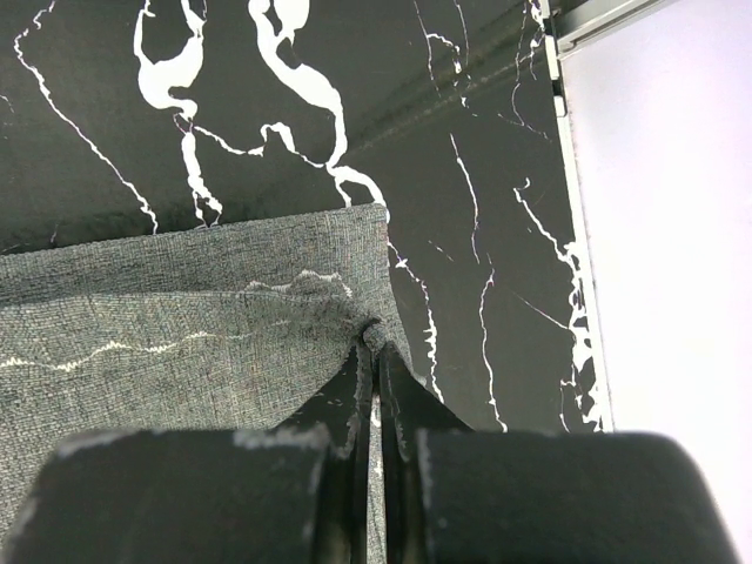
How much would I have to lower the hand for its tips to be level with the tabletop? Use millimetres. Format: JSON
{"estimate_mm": 24}
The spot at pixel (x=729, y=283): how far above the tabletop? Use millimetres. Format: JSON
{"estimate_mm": 37}
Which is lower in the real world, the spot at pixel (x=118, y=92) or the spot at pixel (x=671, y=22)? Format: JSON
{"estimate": "spot at pixel (x=118, y=92)"}
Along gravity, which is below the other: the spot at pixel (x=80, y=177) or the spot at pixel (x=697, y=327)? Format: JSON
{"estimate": "spot at pixel (x=80, y=177)"}
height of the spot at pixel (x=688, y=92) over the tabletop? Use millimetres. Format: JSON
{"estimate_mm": 27}
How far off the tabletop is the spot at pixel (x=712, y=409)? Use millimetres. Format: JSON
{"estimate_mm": 24}
